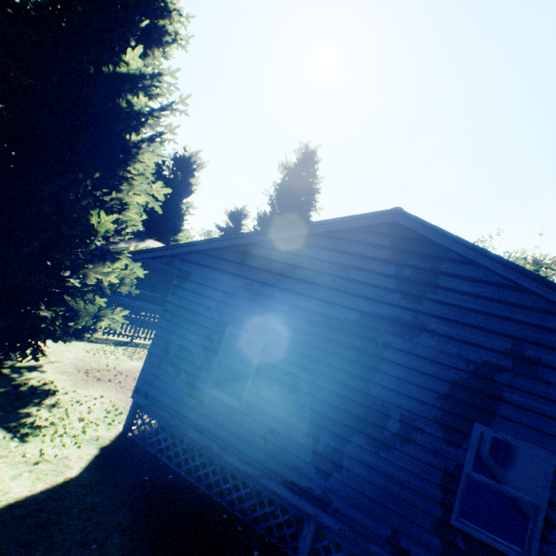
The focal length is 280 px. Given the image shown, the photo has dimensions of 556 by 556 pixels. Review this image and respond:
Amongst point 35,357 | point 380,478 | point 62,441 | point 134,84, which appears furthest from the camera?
point 134,84

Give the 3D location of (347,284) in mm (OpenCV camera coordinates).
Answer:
(1435, 135, 5777)

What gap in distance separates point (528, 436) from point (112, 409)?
9.48m

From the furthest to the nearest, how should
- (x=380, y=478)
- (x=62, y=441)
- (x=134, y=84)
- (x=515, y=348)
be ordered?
(x=134, y=84), (x=62, y=441), (x=380, y=478), (x=515, y=348)

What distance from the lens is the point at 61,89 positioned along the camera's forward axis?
685 cm

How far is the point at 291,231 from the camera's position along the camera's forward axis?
5945 millimetres

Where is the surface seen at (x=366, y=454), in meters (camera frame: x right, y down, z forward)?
(1.58, 3.17, 4.98)

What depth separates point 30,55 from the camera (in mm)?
7137

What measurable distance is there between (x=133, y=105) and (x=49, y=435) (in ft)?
28.9

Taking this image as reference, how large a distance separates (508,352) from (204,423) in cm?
608

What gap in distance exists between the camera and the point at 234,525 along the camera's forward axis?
540cm

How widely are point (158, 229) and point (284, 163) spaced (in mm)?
18509

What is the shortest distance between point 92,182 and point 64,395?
597cm

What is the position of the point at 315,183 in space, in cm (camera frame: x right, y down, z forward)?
(470, -1173, 3459)

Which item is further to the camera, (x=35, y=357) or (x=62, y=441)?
(x=35, y=357)

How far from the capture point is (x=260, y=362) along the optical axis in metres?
6.12

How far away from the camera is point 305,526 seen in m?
5.09

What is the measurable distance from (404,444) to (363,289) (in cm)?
280

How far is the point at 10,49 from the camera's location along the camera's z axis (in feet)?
22.9

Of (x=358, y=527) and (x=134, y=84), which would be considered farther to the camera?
(x=134, y=84)

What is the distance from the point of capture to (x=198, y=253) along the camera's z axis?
744 centimetres

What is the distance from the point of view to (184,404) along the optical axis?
21.6 ft

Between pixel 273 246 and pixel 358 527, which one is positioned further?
pixel 273 246
